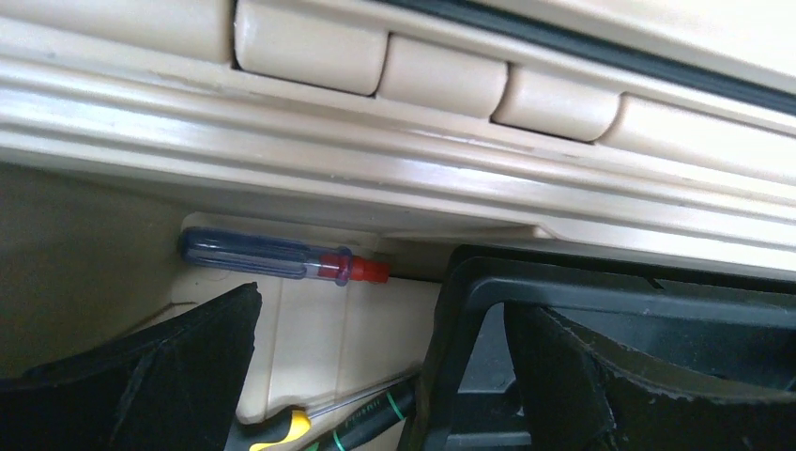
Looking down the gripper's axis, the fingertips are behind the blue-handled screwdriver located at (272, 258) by 4 cm.
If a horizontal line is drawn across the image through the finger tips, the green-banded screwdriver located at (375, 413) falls below it.
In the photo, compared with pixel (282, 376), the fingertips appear higher.
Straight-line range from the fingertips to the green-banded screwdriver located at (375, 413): 10 cm.
